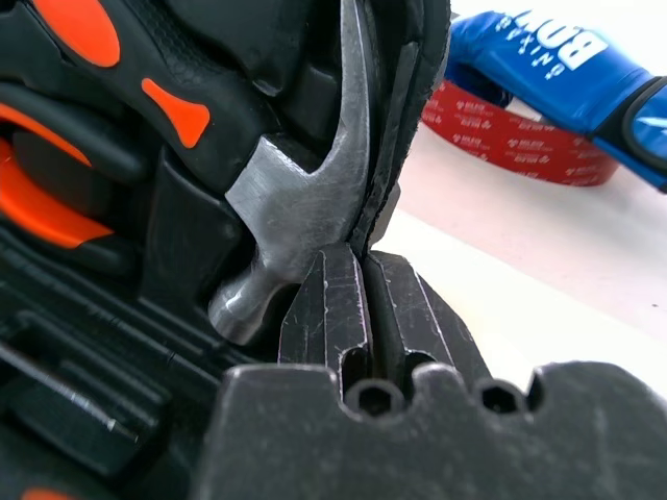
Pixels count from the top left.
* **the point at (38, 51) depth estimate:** 0.12 meters
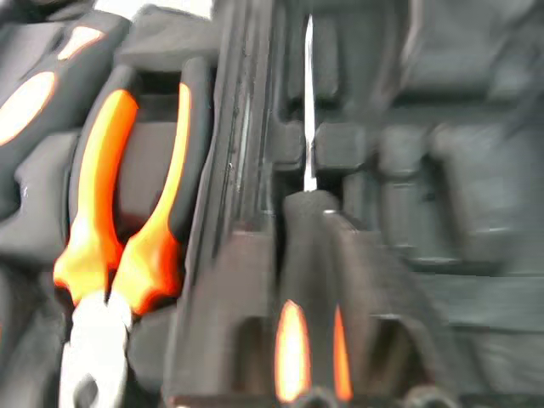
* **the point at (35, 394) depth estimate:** 0.10 meters
